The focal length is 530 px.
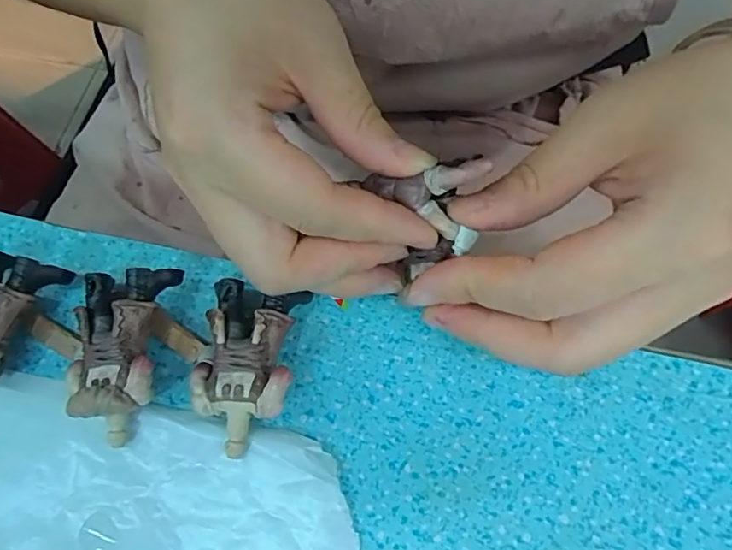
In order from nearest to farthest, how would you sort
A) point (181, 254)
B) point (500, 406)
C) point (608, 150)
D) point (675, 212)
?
point (675, 212) < point (608, 150) < point (500, 406) < point (181, 254)

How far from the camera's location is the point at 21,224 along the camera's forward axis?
0.21 meters

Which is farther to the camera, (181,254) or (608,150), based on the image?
(181,254)

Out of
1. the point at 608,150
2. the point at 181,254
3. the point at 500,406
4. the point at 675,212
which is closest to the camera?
the point at 675,212

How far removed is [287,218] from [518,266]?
69 mm

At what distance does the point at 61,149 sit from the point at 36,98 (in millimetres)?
113

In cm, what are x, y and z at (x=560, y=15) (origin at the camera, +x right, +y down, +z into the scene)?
(7.0, -9.4, 19.7)

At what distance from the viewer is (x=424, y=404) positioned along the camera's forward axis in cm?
19.0

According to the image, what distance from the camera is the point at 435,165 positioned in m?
0.17

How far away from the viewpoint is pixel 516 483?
0.589 feet

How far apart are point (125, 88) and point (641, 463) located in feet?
1.21

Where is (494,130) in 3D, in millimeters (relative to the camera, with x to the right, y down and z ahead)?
(69, -78, 293)

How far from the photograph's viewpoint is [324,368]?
7.65 inches

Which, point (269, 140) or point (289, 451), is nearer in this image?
point (269, 140)

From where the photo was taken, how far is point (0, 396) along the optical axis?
18.4 cm

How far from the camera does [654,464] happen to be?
0.18 m

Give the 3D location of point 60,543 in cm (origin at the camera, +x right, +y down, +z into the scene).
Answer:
(-10.1, 8.8, 16.8)

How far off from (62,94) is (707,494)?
4.069 feet

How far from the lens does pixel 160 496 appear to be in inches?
6.84

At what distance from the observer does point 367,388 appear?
0.19m

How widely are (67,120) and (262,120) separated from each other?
112.1 centimetres

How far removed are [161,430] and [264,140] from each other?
0.353 ft

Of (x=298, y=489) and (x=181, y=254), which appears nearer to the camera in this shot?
(x=298, y=489)
